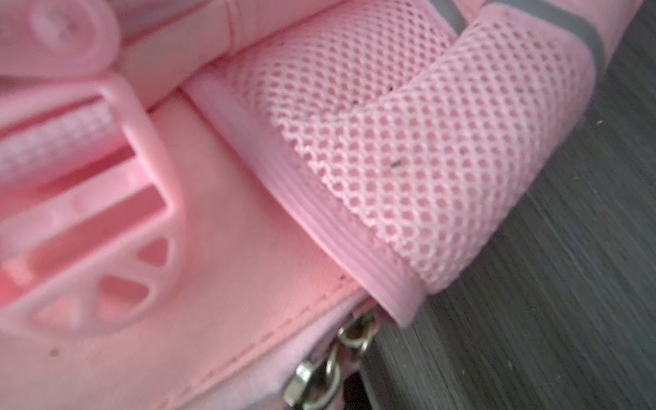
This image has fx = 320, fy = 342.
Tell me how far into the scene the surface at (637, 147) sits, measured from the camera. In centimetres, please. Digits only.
13.8
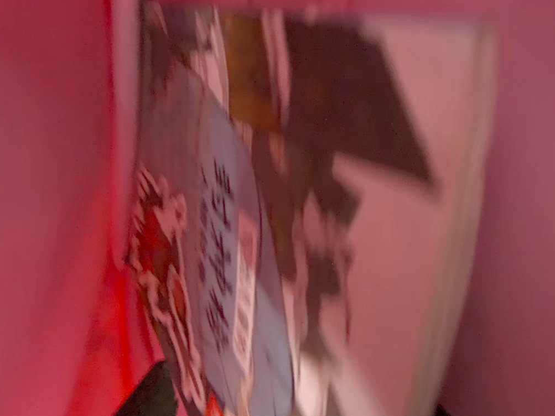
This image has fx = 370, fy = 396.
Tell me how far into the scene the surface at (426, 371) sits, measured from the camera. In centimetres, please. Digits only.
6.6
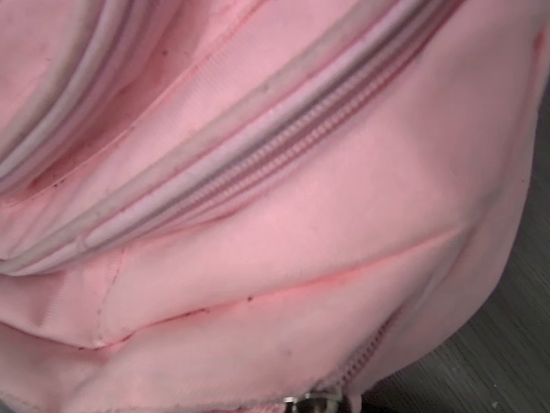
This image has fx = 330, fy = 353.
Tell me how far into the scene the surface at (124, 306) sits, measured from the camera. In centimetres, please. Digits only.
10.6
